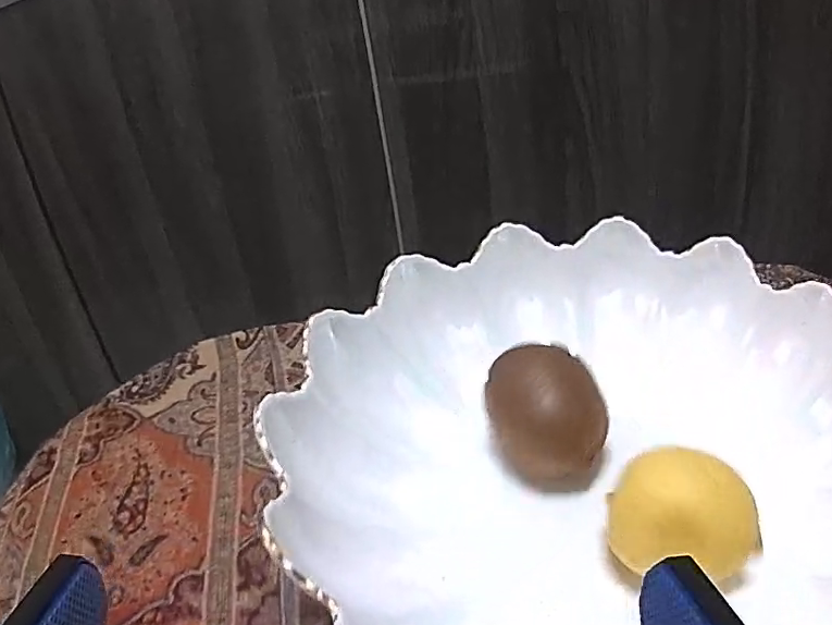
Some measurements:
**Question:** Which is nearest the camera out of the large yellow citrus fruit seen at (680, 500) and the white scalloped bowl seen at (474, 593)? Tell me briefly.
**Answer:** The large yellow citrus fruit.

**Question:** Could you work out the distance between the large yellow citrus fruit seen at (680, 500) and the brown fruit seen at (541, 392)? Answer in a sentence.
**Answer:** I get 3.0 in.

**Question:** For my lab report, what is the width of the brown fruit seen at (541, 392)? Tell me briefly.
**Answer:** Probably around 1.9 in.

